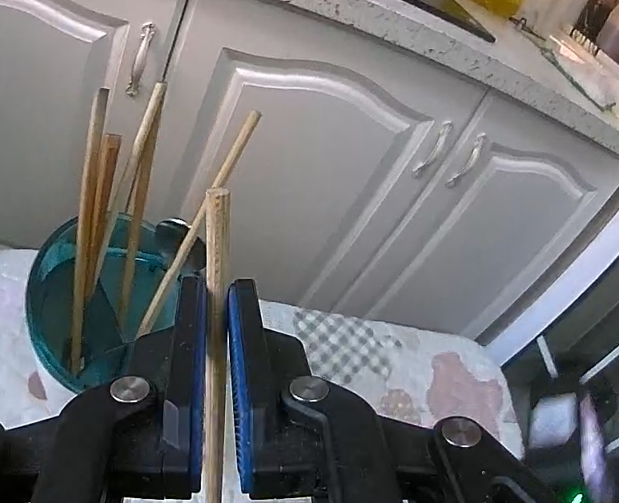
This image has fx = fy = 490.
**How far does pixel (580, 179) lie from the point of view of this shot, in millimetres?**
It's about 850 millimetres away.

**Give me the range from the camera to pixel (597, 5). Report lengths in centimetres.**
Close to 106.9 centimetres.

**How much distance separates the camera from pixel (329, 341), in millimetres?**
Depth: 504 millimetres.

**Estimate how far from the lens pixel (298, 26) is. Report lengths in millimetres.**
Close to 565 millimetres.

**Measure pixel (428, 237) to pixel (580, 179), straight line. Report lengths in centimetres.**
approx 33.0 centimetres

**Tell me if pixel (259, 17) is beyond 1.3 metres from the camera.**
no

